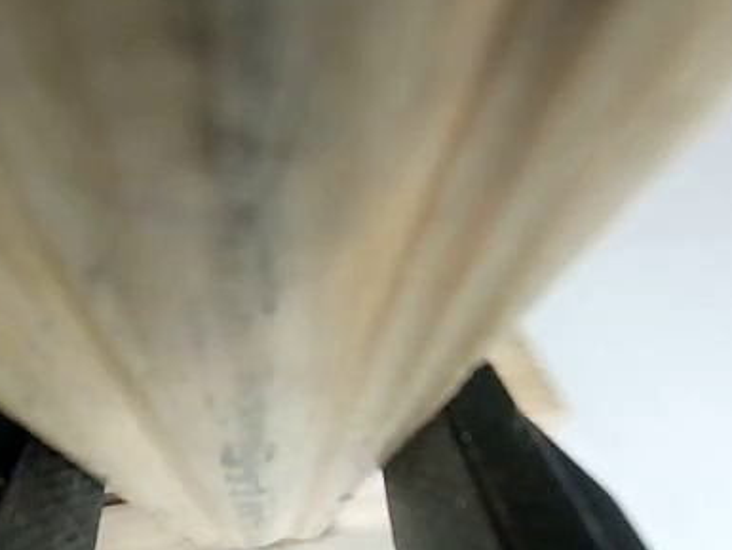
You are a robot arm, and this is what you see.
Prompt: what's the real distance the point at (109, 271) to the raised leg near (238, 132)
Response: Roughly 2 centimeters.

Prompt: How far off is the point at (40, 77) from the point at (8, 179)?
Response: Roughly 1 centimeter.

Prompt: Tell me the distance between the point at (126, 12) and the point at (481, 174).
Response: Roughly 3 centimeters.

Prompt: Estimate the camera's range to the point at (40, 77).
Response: Roughly 4 centimeters.

